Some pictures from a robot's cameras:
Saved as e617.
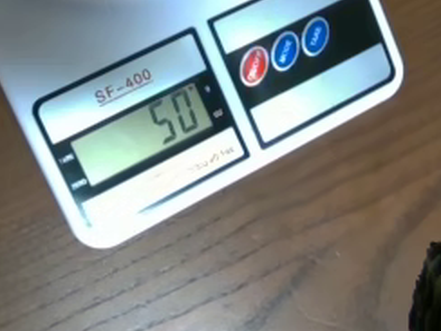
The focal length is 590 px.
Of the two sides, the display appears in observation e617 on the left.
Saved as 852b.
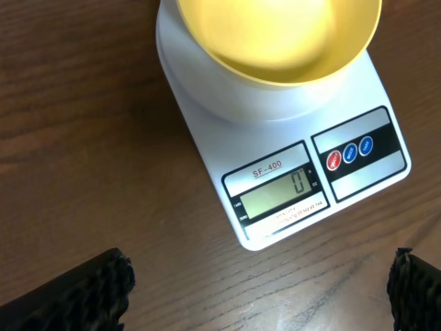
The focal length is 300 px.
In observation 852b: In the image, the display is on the right.
